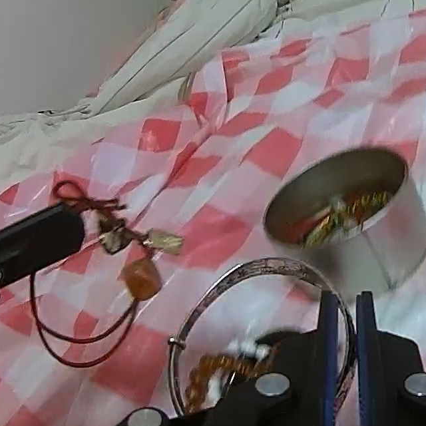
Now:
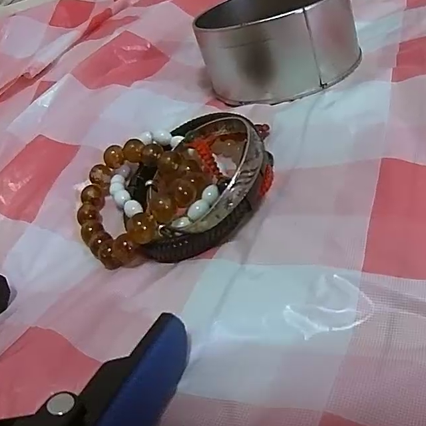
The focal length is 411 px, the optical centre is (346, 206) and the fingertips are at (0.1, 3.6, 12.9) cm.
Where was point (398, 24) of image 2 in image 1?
out of view
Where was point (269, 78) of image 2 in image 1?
[340, 278]
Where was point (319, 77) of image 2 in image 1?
[386, 279]
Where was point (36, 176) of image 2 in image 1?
[142, 364]
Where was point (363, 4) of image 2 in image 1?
out of view
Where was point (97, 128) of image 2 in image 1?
[191, 321]
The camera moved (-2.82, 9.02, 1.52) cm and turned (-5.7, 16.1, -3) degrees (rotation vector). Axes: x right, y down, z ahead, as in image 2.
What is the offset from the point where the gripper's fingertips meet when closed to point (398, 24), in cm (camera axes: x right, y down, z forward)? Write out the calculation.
Same point in image 1: out of view, so can't triangulate
Depth by eye: about 26.1 cm
Right of the camera: about 3.5 cm
Down from the camera: about -12.4 cm
From the fingertips = (right, down, depth) - fingertips = (3.5, -12.4, 26.1) - (0.1, 3.6, 12.9) = (3.4, -16.0, 13.2) cm
If I closed now, would that point be between the fingertips? no
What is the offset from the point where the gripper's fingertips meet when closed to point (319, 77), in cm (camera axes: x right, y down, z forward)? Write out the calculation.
Same point in image 1: (386, 279)
Lens distortion: small
Corrected for the turn = (386, 279) rotated by (5.7, -16.1, 3) degrees = (267, 237)
Shift in y = 237 - 77 = 160 px
Pixels from centre = 237 - 206 = 31 px
Depth = (focal length * move down - pixels from centre * move ahead) / shift = (411 * 9.02 - 31 * 1.52) / 160 = (3707.22 - 47.12) / 160 = 3660.1 / 160 = 22.9 cm
Right of the camera: about -1.6 cm
Down from the camera: about -7.4 cm
From the fingertips = (right, down, depth) - fingertips = (-1.6, -7.4, 22.9) - (0.1, 3.6, 12.9) = (-1.7, -11.0, 10.0) cm
If I closed now, would that point be between the fingertips? no
